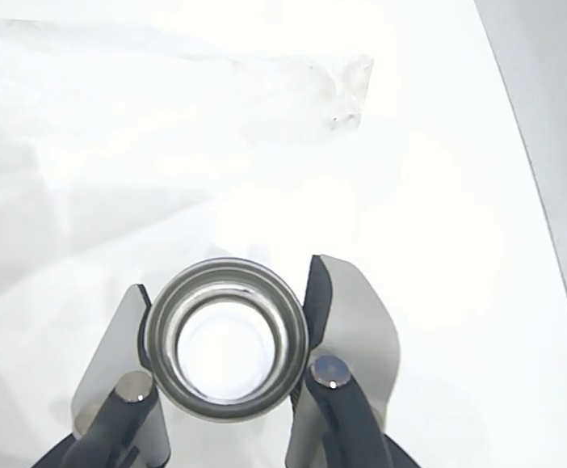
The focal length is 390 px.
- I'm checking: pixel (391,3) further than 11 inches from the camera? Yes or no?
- no
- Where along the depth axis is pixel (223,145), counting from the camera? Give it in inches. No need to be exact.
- 8 inches
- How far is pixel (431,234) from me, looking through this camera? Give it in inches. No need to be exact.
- 8 inches
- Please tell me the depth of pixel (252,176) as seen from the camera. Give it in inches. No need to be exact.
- 8 inches
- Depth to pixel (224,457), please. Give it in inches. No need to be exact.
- 7 inches
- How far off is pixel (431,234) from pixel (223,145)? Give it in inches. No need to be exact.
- 5 inches
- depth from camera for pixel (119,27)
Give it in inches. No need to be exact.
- 8 inches
